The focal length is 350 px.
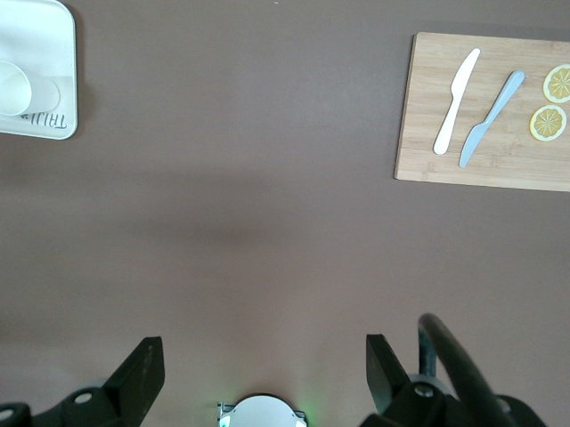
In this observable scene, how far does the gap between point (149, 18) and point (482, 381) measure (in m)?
0.655

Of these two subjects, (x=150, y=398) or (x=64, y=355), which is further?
(x=64, y=355)

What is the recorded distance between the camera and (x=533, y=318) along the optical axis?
0.673m

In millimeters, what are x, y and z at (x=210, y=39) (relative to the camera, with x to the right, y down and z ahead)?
(-126, -289, 564)

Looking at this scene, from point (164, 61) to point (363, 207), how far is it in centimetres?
42.6

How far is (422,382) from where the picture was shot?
107 millimetres

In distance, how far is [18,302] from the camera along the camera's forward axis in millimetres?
683

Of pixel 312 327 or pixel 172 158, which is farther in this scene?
pixel 312 327

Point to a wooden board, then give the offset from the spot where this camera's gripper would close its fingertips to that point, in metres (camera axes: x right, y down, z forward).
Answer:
[484,108], offset (0.342, -0.239, 0.408)

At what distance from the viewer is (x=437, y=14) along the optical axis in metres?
0.550

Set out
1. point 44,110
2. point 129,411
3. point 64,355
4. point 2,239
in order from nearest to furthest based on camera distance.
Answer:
point 129,411 < point 44,110 < point 2,239 < point 64,355

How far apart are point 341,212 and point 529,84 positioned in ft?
1.224

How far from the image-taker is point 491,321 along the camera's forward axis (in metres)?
0.677

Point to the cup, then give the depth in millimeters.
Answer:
(18, 88), 551 millimeters

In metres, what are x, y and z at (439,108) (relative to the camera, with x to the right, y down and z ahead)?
(0.255, -0.178, 0.574)

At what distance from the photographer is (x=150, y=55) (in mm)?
571

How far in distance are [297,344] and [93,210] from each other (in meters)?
0.472

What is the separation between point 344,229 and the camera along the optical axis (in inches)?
25.10

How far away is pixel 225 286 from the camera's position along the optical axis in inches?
26.30
